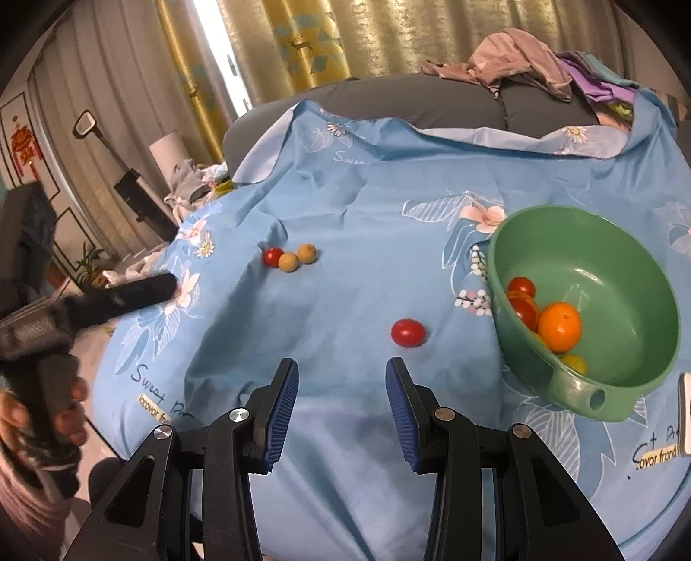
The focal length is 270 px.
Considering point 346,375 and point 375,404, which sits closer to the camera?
point 375,404

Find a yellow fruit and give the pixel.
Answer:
(575, 364)

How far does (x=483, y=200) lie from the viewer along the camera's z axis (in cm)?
33.5

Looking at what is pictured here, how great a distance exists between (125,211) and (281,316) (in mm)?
1938

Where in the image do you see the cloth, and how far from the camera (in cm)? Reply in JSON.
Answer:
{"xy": [346, 207], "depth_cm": 36.8}

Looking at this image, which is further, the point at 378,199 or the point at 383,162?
the point at 383,162

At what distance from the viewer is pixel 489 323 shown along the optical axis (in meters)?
0.189

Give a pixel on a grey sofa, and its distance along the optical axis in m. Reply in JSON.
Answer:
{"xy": [432, 104], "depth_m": 0.466}

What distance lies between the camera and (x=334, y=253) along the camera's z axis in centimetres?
35.4

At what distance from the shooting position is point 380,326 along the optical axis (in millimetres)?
258

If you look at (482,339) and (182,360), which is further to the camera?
(182,360)

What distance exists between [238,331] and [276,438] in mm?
241

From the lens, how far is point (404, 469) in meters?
0.158

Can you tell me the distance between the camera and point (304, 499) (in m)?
0.150

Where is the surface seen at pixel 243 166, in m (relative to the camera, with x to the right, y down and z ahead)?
(-0.280, -0.360, 0.638)

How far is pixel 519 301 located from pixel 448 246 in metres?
0.143

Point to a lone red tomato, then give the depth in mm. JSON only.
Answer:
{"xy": [407, 332], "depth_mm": 224}

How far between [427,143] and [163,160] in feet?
3.659

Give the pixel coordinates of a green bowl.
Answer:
(626, 276)

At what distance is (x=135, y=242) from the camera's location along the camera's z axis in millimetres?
1582

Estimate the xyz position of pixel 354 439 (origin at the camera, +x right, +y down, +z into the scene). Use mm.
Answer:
(8, 103, 172)

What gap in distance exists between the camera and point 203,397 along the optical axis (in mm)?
208

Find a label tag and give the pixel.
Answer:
(685, 414)
